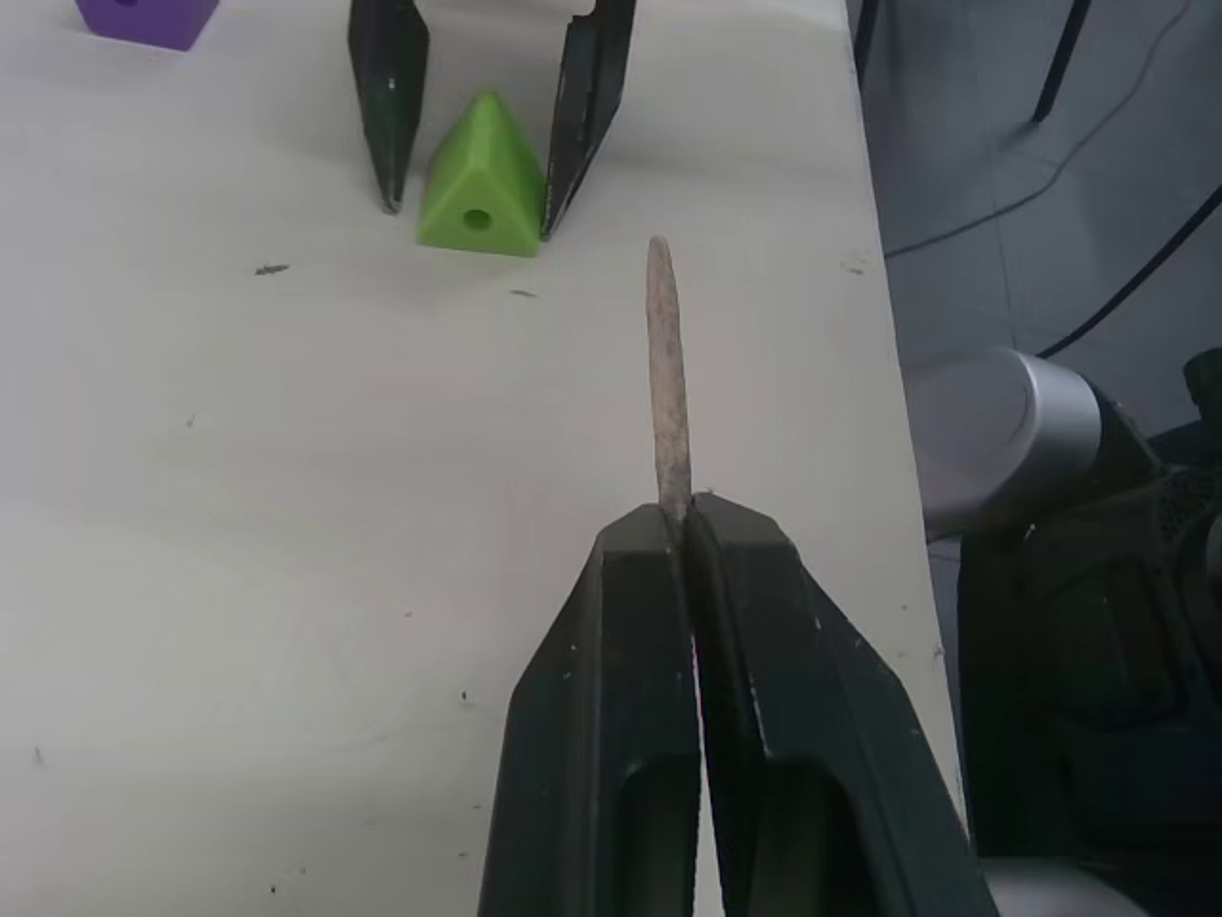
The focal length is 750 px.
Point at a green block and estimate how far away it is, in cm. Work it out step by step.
Location: (482, 205)
Opposite edges: (477, 249), (494, 93)
Size in the image = √((494 − 477)² + (249 − 93)²) = 157 px
Real size ≈ 4.0 cm
Distance from the camera = focal length × real size / size in the image = 750 × 4.0 / 157 = 19.1 cm
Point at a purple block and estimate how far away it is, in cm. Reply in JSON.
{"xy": [159, 27], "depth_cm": 21.4}
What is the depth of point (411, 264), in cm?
19.1
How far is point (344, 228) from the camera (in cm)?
19.3
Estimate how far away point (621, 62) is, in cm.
19.0
